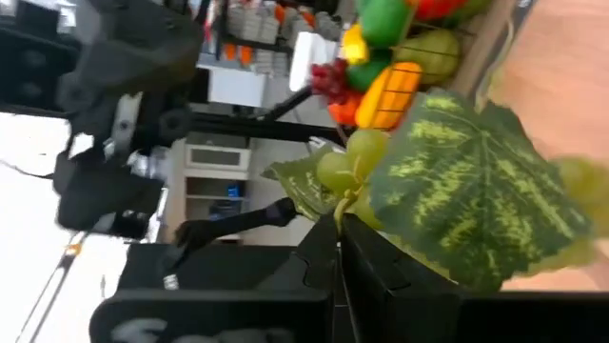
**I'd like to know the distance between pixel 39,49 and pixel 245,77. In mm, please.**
Roughly 5648 mm.

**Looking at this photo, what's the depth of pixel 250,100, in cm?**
Roughly 576.6 cm.

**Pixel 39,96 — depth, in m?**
Roughly 0.183 m.

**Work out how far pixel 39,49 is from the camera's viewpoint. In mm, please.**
Roughly 173 mm.

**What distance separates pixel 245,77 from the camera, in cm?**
Roughly 549.9 cm.

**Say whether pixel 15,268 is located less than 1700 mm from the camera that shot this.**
No.

